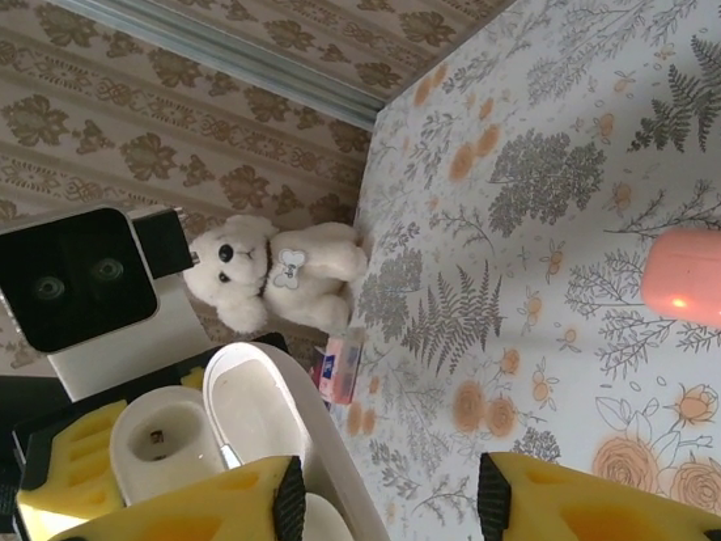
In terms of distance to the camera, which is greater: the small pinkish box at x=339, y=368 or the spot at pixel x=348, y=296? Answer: the spot at pixel x=348, y=296
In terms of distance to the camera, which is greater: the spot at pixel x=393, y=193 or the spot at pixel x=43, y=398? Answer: the spot at pixel x=393, y=193
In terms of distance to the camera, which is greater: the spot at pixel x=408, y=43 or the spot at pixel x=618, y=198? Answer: the spot at pixel x=408, y=43
